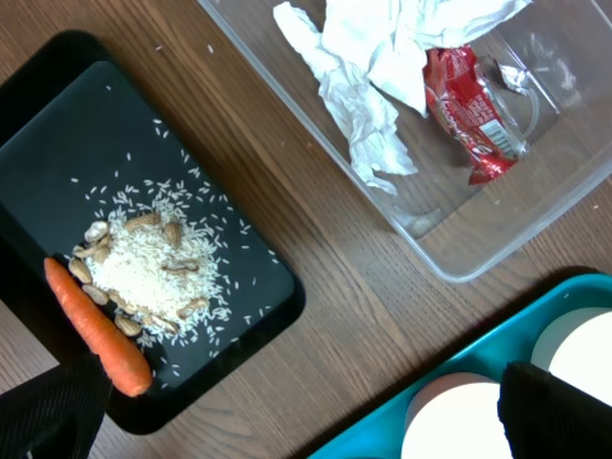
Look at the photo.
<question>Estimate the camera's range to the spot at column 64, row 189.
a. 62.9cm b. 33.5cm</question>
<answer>b. 33.5cm</answer>
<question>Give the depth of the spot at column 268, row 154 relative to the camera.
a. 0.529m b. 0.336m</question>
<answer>b. 0.336m</answer>
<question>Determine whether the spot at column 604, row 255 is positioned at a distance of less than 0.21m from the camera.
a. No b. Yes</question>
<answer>a. No</answer>
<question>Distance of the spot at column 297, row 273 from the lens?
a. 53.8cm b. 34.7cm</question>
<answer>b. 34.7cm</answer>
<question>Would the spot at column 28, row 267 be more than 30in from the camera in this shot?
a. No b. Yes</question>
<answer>a. No</answer>
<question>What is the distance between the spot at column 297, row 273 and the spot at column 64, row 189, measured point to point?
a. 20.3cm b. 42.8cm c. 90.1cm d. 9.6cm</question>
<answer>a. 20.3cm</answer>
